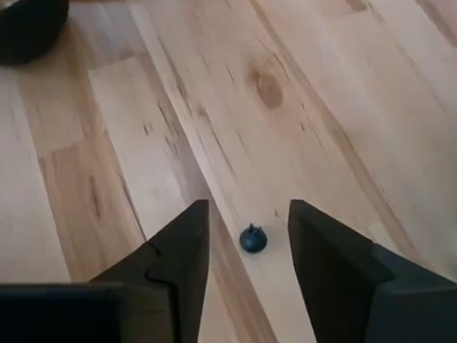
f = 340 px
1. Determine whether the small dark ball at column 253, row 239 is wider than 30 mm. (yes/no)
no
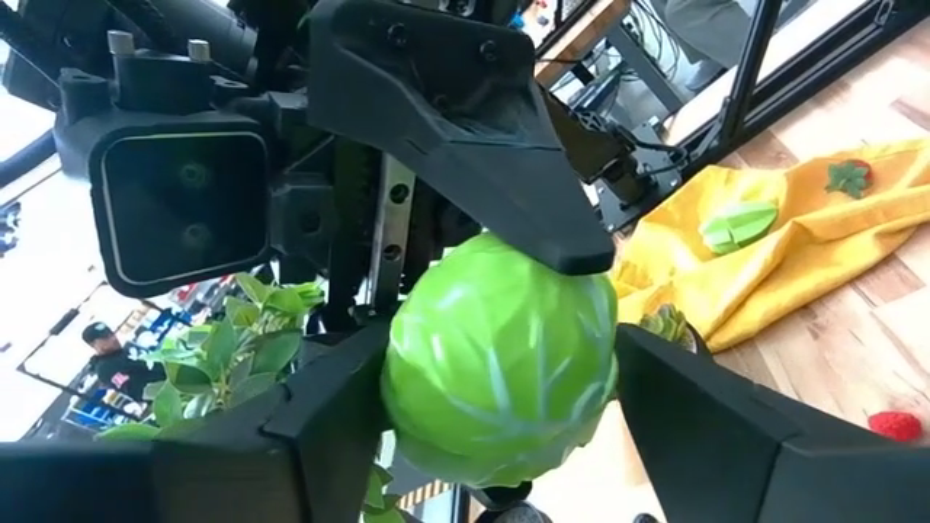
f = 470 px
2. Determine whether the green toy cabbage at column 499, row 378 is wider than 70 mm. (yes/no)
no
